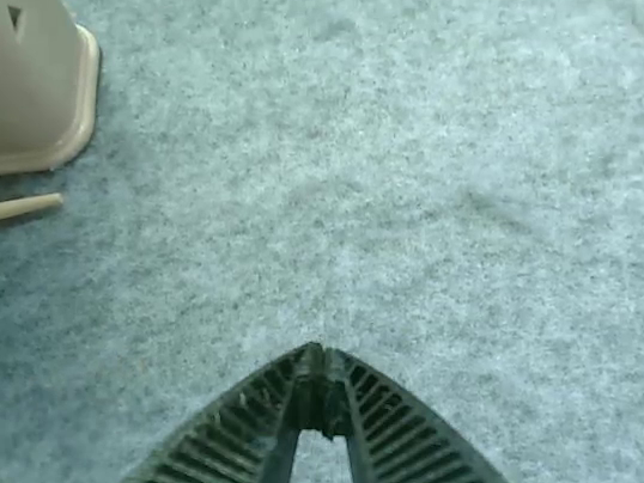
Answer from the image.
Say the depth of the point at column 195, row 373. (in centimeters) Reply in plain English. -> Relative to the camera, the point at column 195, row 373 sits at a depth of 16.3 centimeters.
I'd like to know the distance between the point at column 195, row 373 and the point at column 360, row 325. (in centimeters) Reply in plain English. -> As the crow flies, the point at column 195, row 373 to the point at column 360, row 325 is 5.2 centimeters.
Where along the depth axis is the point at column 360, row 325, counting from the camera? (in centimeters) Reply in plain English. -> From the lens, the point at column 360, row 325 is about 16.7 centimeters away.
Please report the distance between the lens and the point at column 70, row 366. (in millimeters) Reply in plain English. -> The depth of the point at column 70, row 366 is 166 millimeters.
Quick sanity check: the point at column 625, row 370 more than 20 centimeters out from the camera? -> nope
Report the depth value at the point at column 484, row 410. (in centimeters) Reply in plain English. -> Along the camera's viewing axis, the point at column 484, row 410 is 15.2 centimeters out.
